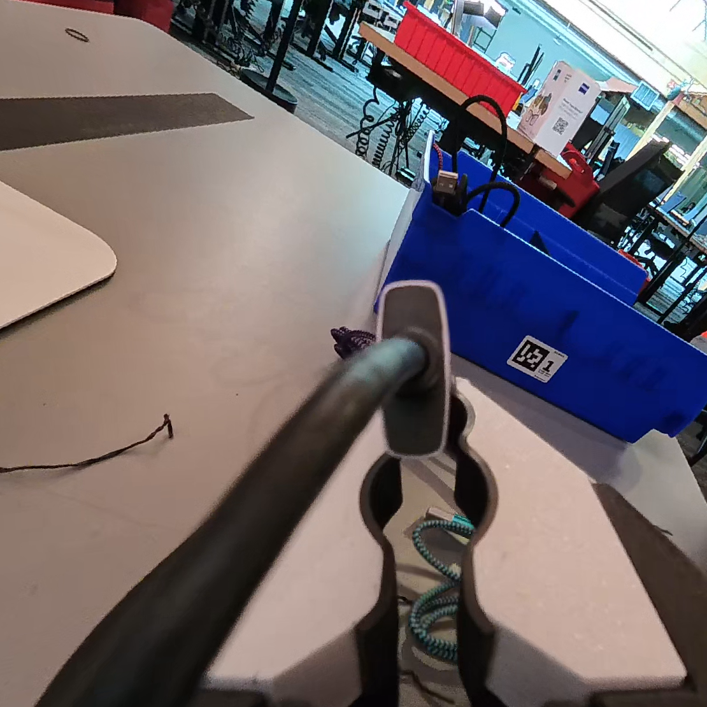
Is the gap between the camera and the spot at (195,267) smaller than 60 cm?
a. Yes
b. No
a
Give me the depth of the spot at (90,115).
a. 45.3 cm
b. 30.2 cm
a
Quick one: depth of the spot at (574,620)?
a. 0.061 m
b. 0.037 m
a
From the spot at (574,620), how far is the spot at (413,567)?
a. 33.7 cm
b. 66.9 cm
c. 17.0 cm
c
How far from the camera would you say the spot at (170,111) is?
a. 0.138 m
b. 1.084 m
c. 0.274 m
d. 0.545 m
d
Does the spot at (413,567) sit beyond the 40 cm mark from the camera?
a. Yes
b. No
b
